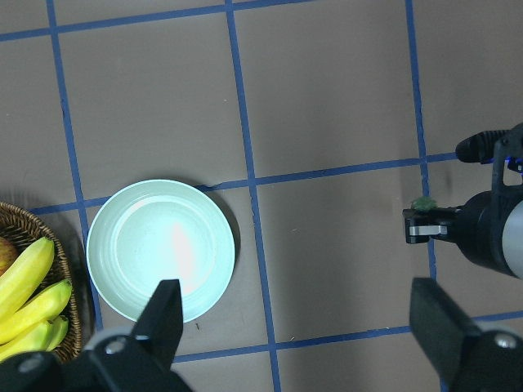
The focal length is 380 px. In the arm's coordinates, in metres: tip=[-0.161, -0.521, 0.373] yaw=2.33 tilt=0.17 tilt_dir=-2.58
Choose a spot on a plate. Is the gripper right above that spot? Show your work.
Plate: pixel (158, 230)
Where the gripper would land: (274, 210)
Offset right in the image ≈ -0.158 m
Offset up in the image ≈ -0.025 m
Image right, in the arm's axes = (cos(yaw), sin(yaw)) = (cos(2.33), sin(2.33)) = (-0.688, 0.725)
Image up, in the arm's axes = (-sin(yaw), cos(yaw)) = (-0.725, -0.688)
Move = offset right · image right + offset up · image up = -0.158 · (-0.688, 0.725) + (-0.025) · (-0.725, -0.688) = (0.127, -0.097) m
Target = tip + move = (-0.161, -0.521) + (0.127, -0.097) = (-0.034, -0.618) m
Distance to move = √(0.127² + (-0.097)²) = 0.160 m
Lined up (within 0.02 m)? 0.160 ≥ 0.02, so no
